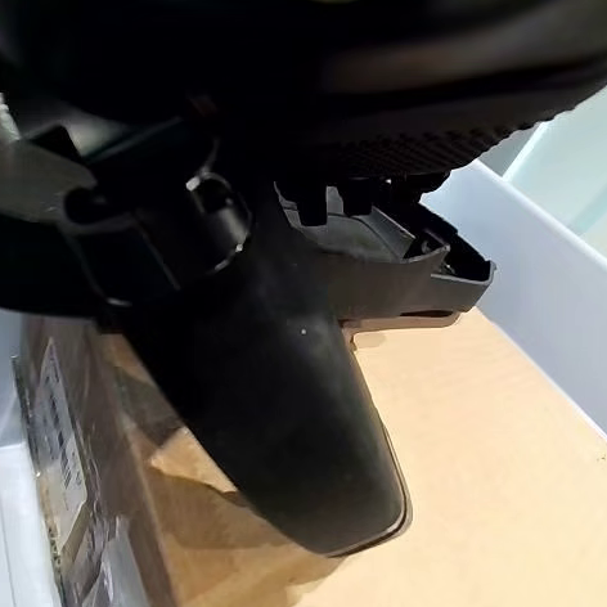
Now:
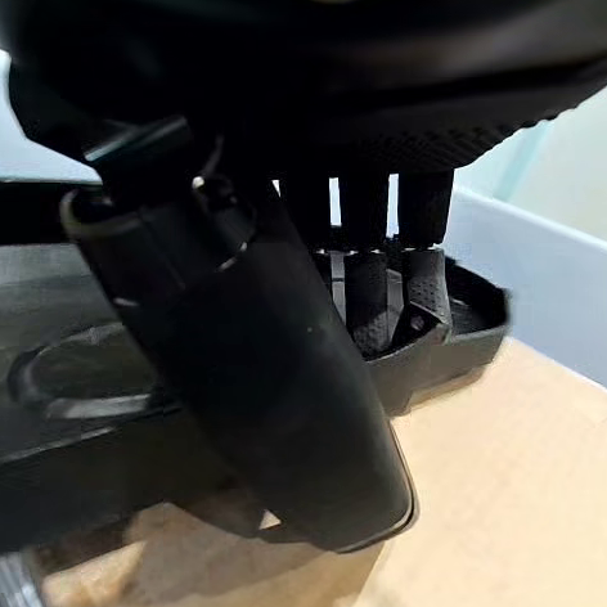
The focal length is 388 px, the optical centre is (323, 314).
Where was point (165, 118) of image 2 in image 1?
on the gripper
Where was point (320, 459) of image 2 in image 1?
on the gripper
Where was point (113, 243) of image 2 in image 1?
on the gripper
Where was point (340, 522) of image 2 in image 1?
on the gripper
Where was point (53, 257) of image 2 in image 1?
hidden
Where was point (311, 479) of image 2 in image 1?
on the gripper
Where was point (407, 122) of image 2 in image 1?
on the gripper
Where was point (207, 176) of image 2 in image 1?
on the gripper
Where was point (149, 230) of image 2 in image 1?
on the gripper
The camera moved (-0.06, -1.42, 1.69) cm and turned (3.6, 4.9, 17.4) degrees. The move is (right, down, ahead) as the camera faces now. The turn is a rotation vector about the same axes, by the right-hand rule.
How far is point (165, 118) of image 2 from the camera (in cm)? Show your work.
Same point in image 1: it moves with the camera, so can't triangulate
Depth ≈ 5.6 cm
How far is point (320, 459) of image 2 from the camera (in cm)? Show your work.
Same point in image 1: it moves with the camera, so can't triangulate
Depth ≈ 7.5 cm
